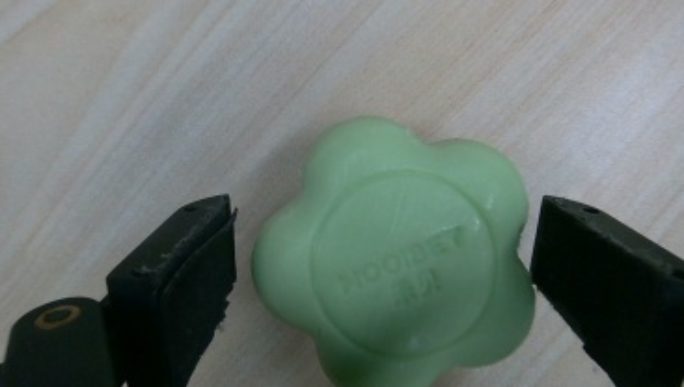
Camera distance of the surface at (166,259)? No need to be exact. Say it as you would aloud. Seven centimetres.
Distance between the surface at (172,10) and the surface at (504,350) please
No need to be exact. Say it as you would aloud. Thirteen centimetres.
What's the camera's distance to the surface at (483,317)? No need to be exact. Say it as you would aloud. Eight centimetres.
the depth at the surface at (213,32)? No need to be exact. Say it as you would aloud. Twelve centimetres.
Out of the surface at (172,10) and the surface at (541,268), which is closer in? The surface at (541,268).
For this image, is the camera closer to the surface at (30,172) or not, when compared with the surface at (504,350)? No.
how far between the surface at (166,259) and the surface at (483,317)
No need to be exact. Say it as you would aloud. Six centimetres.
